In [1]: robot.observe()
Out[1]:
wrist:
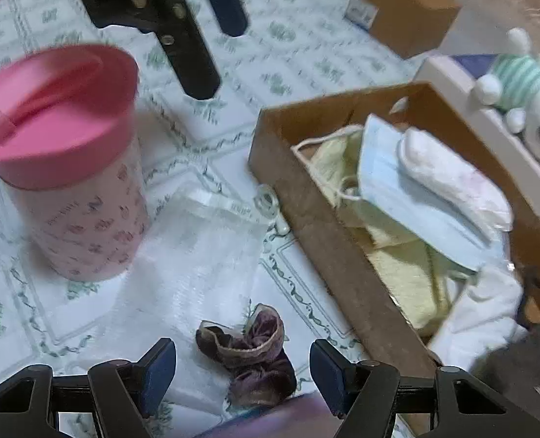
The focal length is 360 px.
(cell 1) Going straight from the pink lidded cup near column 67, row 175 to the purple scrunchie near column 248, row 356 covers 5.0 in.
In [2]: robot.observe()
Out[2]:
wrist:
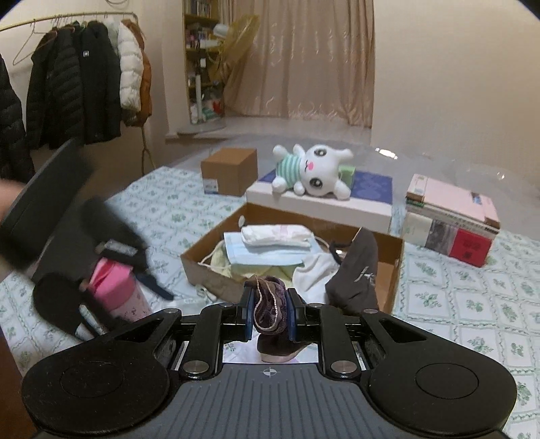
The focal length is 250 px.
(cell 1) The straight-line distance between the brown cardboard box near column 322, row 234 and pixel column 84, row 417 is 7.6 in.
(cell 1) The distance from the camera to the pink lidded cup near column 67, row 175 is 5.7 in.
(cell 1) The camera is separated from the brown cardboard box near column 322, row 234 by 9.6 in.
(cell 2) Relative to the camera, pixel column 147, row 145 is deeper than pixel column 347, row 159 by 43.2 in.
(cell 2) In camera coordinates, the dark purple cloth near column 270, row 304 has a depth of 4.7 in.
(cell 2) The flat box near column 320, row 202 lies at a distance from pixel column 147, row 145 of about 63.7 in.
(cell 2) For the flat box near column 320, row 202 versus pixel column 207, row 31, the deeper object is pixel column 207, row 31.
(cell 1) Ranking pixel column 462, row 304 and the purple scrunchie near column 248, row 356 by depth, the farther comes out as pixel column 462, row 304.
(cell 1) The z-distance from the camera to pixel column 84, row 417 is 6.8 in.
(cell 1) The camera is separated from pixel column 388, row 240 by 9.9 in.
